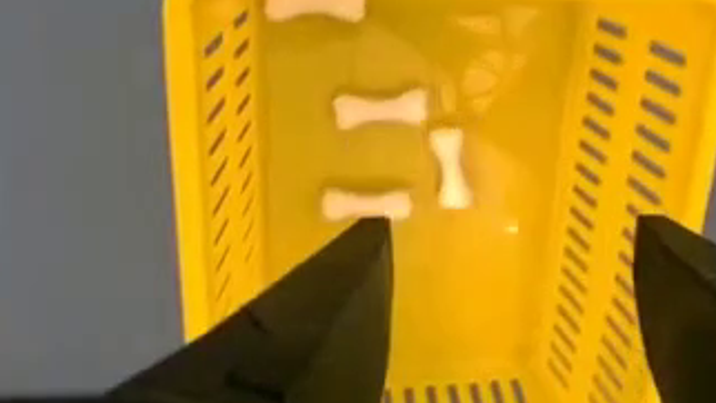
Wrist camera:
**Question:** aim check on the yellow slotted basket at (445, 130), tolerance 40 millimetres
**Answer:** Yes.

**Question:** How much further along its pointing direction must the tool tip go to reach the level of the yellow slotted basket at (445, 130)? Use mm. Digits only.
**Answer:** 96

